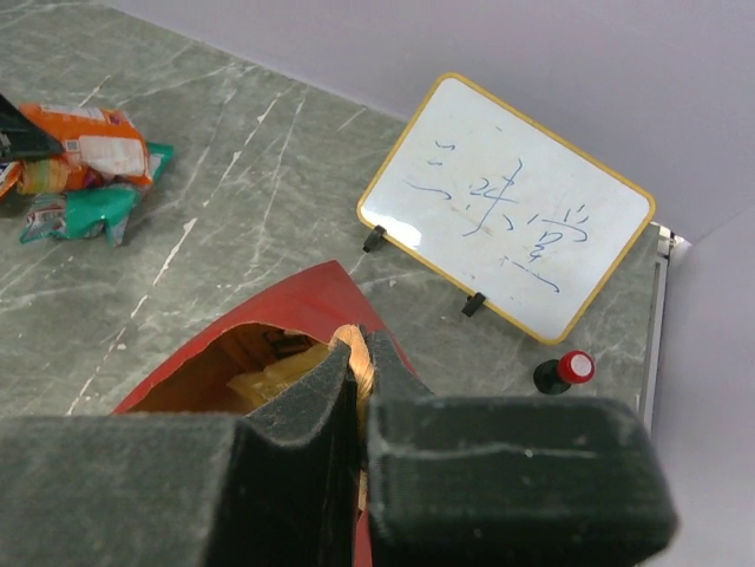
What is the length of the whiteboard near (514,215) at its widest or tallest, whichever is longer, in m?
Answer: 0.298 meters
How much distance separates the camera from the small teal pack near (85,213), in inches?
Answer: 20.0 inches
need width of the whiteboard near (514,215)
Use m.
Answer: 0.209 meters
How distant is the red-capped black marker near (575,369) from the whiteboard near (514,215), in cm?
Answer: 18.8 centimeters
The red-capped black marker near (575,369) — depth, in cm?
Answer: 49.3 centimeters
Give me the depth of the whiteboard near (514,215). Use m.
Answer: 0.553 meters
